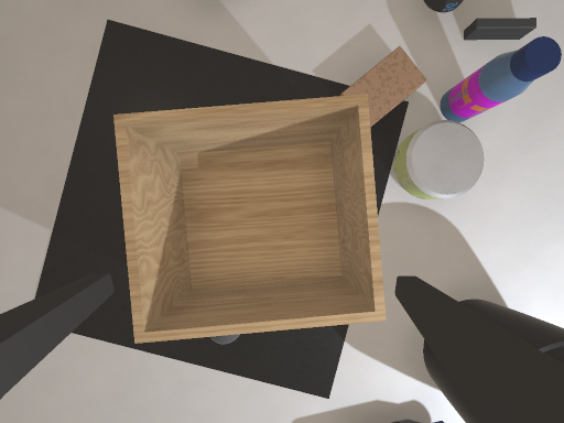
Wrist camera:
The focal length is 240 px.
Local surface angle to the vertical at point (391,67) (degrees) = 90
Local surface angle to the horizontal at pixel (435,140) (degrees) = 0
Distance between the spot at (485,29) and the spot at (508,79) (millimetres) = 111
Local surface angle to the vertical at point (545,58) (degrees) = 90
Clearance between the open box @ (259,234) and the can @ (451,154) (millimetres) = 66
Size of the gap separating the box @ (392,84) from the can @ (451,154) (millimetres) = 36
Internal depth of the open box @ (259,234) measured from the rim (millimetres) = 98
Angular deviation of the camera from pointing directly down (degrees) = 1
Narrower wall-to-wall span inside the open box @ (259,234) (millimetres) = 158
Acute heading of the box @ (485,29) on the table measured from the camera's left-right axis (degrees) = 1
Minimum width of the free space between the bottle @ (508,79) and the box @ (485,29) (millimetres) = 58
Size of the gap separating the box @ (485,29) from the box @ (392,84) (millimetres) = 84
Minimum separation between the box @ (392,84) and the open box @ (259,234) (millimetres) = 28
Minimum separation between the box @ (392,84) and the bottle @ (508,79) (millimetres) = 33
